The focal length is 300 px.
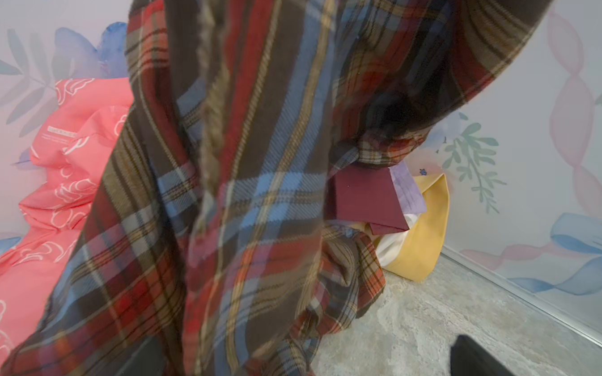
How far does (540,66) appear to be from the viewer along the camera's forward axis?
31.8cm

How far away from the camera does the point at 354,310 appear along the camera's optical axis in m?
0.271

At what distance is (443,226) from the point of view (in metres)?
0.362

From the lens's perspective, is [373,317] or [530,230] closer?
[373,317]

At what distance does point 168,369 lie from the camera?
0.347 ft

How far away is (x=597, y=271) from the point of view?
36.3 cm

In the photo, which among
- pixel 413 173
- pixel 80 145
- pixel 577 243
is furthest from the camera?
pixel 413 173

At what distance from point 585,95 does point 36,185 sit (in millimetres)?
646

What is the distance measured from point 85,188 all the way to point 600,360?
0.549 meters

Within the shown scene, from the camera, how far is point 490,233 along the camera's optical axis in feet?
1.415

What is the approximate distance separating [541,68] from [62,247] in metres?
0.544

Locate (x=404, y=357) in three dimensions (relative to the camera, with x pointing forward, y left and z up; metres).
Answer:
(0.306, -0.104, -0.160)

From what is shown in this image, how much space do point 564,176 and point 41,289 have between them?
570 mm

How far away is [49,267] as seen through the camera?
304mm

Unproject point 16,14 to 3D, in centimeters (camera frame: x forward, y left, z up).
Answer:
(31.6, 29.9, 17.1)

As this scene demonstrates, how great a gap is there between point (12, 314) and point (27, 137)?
194 millimetres

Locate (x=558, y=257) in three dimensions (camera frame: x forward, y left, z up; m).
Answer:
(0.386, -0.334, -0.084)

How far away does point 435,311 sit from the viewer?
347 millimetres

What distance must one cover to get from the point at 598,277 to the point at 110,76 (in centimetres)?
66.9

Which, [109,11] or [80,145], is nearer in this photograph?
[80,145]

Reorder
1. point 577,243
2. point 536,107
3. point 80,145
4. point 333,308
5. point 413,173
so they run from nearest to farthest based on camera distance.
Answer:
point 333,308
point 80,145
point 536,107
point 577,243
point 413,173

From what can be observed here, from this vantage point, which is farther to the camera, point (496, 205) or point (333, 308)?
point (496, 205)

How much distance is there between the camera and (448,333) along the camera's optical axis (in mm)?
328
